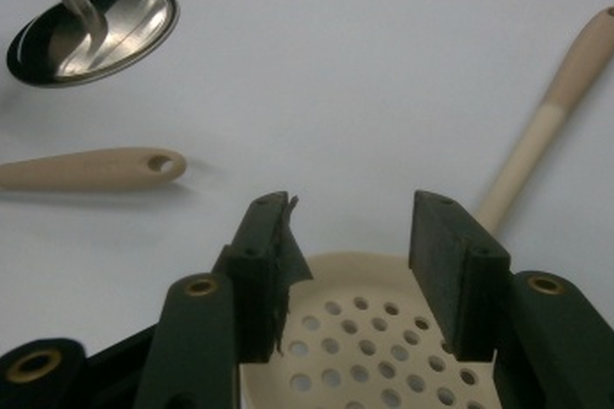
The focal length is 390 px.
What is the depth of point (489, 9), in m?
0.28
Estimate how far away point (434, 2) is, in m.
0.29
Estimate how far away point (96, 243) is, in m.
0.20
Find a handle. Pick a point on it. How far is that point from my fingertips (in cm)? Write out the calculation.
Where the fingertips would meet: pixel (346, 226), depth ≈ 11.2 cm
Handle: pixel (119, 169), depth ≈ 20.7 cm
Forward = object depth − fingertip depth = 20.7 − 11.2 = 9.5 cm
Right of the fingertips ≈ -11.5 cm
Down from the fingertips ≈ -2.4 cm
Total distance = √(forward² + right² + down²) = √(9.5² + (-11.5)² + (-2.4)²) = 15.1 cm
